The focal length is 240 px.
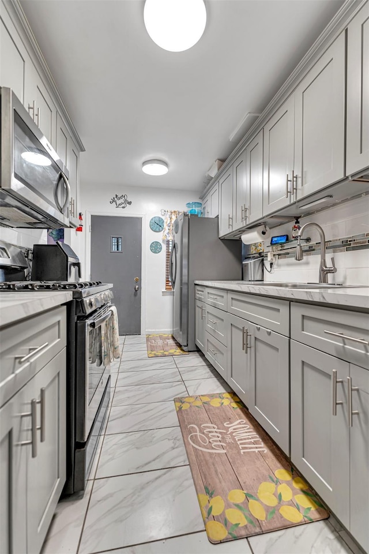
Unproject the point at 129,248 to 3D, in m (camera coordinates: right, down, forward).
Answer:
(-0.91, -0.47, 4.01)

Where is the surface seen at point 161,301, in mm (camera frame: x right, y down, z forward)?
(-394, 413, 4113)

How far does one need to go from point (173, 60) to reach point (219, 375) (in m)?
2.55

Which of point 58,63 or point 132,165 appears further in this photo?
point 132,165

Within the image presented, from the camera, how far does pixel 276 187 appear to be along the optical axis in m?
1.88

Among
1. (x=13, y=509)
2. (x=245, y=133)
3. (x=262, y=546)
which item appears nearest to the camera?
(x=13, y=509)

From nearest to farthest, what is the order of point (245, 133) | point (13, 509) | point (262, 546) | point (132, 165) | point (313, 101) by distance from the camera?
point (13, 509) < point (262, 546) < point (313, 101) < point (245, 133) < point (132, 165)

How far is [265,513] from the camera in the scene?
38.0 inches

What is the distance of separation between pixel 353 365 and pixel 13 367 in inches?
38.9

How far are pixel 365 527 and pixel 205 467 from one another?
68cm

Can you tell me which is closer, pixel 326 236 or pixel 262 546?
pixel 262 546

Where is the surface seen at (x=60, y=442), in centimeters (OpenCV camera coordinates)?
(-48, 64, 94)

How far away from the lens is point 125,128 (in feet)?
8.12

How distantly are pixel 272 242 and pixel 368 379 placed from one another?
182 cm

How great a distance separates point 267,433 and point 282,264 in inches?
57.5

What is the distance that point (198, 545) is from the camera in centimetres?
86

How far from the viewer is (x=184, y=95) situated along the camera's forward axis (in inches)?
79.4

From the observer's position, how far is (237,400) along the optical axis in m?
1.84

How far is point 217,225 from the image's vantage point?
3.21 meters

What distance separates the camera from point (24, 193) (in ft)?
3.76

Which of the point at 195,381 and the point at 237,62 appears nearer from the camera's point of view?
the point at 237,62

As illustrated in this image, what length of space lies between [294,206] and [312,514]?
1662 millimetres

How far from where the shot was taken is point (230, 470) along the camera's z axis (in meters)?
1.19
